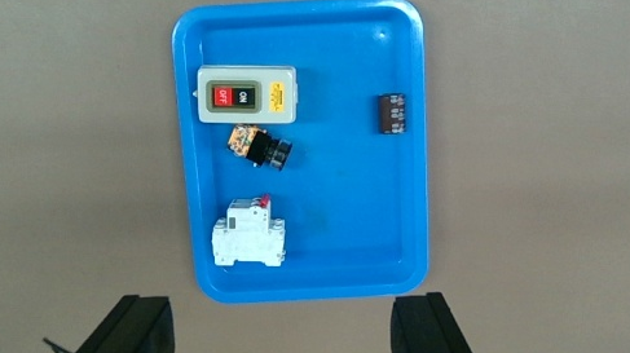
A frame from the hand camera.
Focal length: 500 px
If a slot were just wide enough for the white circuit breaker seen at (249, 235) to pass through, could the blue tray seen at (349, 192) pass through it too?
No
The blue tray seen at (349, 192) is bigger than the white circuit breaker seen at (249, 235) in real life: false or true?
True
